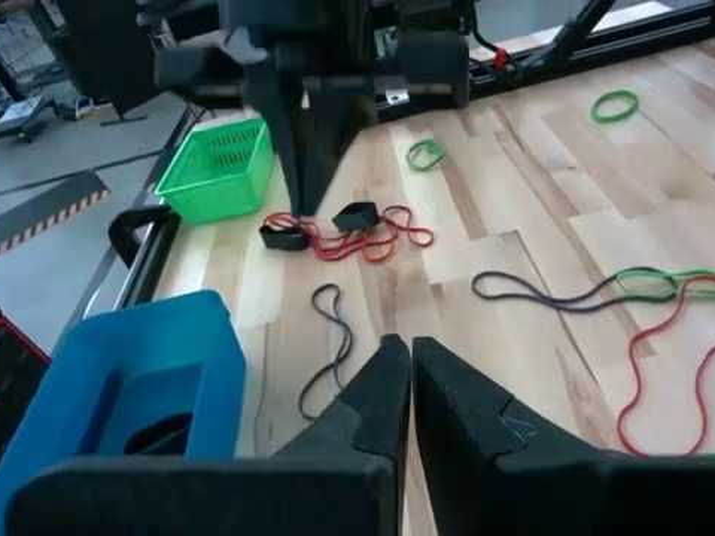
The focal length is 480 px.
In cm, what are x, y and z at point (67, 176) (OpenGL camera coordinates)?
(-188.0, 59.4, -314.9)

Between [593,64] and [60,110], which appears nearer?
[593,64]

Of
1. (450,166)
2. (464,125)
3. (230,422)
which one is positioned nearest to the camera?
(230,422)

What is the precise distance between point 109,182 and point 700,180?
10.206ft

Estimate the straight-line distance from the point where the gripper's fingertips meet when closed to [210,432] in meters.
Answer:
0.225

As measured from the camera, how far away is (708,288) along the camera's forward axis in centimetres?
33.2

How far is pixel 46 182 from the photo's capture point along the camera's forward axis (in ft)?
10.346

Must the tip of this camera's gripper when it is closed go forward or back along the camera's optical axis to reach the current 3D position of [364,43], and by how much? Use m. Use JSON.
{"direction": "forward", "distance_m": 0.168}

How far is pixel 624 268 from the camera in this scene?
0.364 metres

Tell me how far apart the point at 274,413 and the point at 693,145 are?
17.88 inches

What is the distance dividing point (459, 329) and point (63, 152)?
392.2 cm

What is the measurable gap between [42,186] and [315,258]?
335.8 centimetres

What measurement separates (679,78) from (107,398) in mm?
676

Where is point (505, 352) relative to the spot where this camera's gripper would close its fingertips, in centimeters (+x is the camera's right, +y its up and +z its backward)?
(9.2, -3.9, -22.7)

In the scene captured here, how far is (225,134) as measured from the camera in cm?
64.0

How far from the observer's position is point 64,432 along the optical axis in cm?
33.7

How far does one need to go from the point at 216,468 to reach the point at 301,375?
1.115 feet

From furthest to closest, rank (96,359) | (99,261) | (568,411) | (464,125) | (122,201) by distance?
(122,201), (99,261), (464,125), (96,359), (568,411)

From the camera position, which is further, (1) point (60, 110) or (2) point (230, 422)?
(1) point (60, 110)

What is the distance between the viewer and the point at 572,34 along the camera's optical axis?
0.594 meters

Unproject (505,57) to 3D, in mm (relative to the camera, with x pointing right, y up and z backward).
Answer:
(194, 276, -629)

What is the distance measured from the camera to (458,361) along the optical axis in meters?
0.090

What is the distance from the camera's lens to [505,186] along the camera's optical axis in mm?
478

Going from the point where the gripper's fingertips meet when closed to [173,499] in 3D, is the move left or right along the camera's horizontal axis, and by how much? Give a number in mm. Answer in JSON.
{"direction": "left", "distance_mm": 26}

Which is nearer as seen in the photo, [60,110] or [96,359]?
[96,359]

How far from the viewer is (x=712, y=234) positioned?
0.367 meters

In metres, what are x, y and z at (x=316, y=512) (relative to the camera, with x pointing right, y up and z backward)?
(-0.003, -0.018, -0.036)
